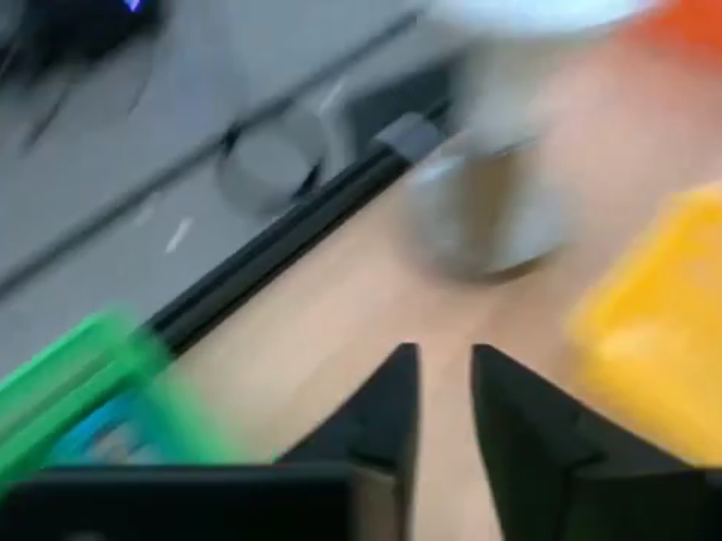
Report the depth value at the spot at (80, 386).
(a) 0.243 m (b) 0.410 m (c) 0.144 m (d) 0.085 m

(a) 0.243 m

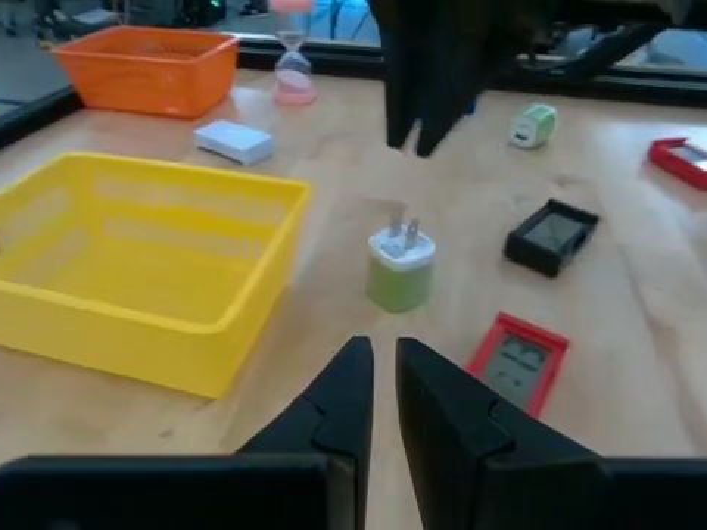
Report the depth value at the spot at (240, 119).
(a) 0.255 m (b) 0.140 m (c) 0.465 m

(c) 0.465 m

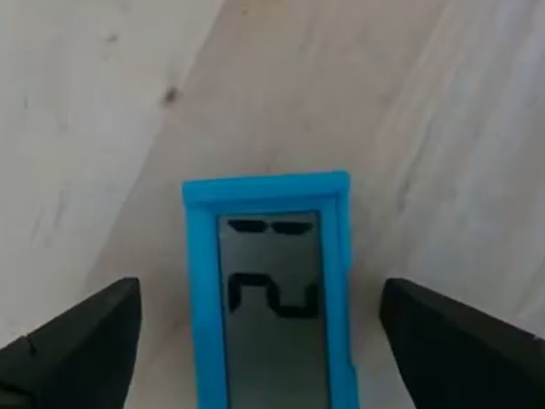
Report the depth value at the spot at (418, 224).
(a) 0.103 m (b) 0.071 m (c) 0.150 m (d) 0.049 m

(a) 0.103 m

